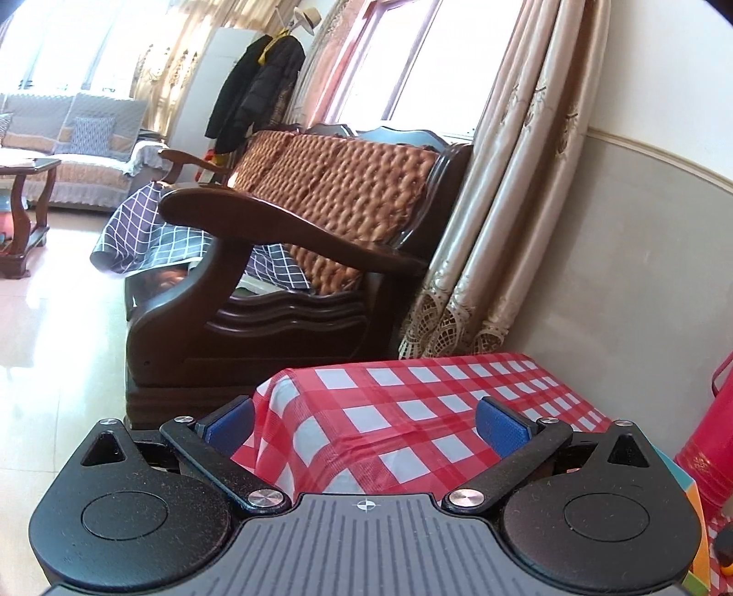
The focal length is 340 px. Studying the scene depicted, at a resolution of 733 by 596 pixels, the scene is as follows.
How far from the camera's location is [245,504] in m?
0.058

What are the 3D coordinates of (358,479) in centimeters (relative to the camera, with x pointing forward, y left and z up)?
(21.7, 0.6, -11.2)

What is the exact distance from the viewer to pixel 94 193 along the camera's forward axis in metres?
1.611

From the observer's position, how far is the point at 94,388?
77.8 centimetres

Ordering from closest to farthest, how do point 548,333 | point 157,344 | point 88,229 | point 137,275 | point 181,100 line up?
point 157,344, point 137,275, point 548,333, point 88,229, point 181,100

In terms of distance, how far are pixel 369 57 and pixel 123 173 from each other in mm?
1683

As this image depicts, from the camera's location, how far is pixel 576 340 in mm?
604

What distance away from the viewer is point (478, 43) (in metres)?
0.892

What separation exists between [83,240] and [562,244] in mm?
2282

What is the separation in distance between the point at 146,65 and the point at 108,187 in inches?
55.51

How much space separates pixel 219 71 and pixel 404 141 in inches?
90.25

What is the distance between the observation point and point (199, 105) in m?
2.149

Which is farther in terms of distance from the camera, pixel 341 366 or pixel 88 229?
pixel 88 229

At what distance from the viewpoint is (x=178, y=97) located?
222.3cm

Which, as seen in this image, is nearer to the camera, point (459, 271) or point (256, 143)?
point (459, 271)

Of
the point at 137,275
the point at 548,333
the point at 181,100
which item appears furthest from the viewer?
the point at 181,100

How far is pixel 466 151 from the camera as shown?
28.04 inches

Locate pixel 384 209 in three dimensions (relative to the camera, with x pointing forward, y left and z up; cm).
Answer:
(81.3, -4.5, 26.5)

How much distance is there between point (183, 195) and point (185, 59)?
3062mm

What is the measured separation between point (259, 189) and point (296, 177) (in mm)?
286

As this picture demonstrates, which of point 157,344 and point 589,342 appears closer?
point 157,344

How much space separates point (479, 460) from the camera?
0.278m

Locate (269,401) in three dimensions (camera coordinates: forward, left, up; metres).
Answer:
(0.295, 0.087, -0.077)
